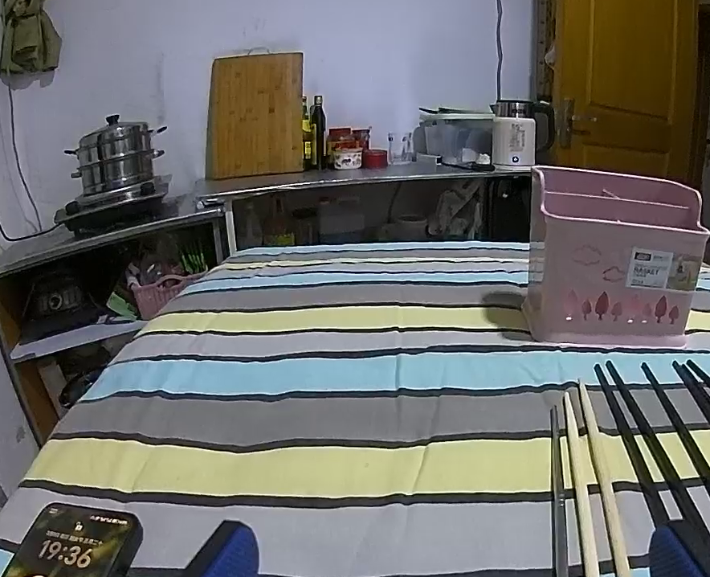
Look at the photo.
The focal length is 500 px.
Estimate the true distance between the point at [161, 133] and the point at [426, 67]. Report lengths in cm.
99.4 cm or so.
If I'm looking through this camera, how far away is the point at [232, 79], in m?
Close to 1.582 m.
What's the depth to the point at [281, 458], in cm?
About 27.5 cm.
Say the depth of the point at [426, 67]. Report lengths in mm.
Roughly 1780 mm.
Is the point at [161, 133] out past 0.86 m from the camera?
Yep.
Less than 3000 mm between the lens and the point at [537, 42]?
Yep.
